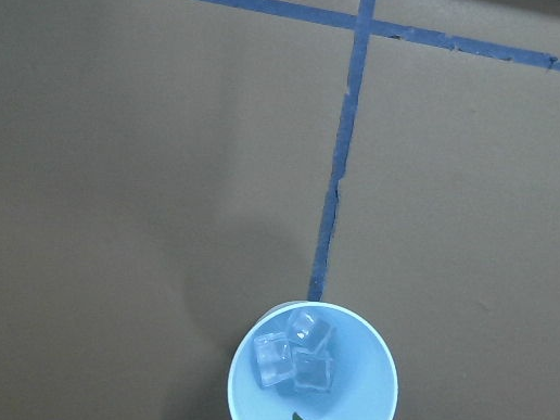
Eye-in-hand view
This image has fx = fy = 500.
Q: How far does the camera sit from the spot at (326, 40)?
[A] 51.7 centimeters
[B] 32.3 centimeters
A: [B]
Q: How much distance separates the camera from the spot at (386, 75)?
[A] 15.0 centimeters
[B] 3.2 centimeters
[C] 32.5 centimeters
[D] 7.0 centimeters
A: [C]
Q: Give me the depth of the spot at (143, 408).
[A] 21.6 centimeters
[B] 30.5 centimeters
[C] 43.1 centimeters
[D] 15.2 centimeters
A: [B]
Q: Can you tell how far the spot at (80, 149) is from the camera?
[A] 19.0 centimeters
[B] 31.0 centimeters
A: [B]
Q: Estimate the distance from the camera to the spot at (62, 172).
[A] 17.7 centimeters
[B] 30.8 centimeters
A: [B]
Q: Please tell me the depth of the spot at (450, 72) as seen from the camera.
[A] 21.0 centimeters
[B] 32.8 centimeters
[C] 51.3 centimeters
A: [B]
Q: please estimate depth for the spot at (101, 36)
[A] 15.0 centimeters
[B] 31.3 centimeters
A: [B]
Q: Kindly provide the distance between the spot at (143, 408) and the spot at (80, 149).
[A] 33.2 centimeters
[B] 16.2 centimeters
[C] 47.6 centimeters
[D] 23.2 centimeters
A: [B]
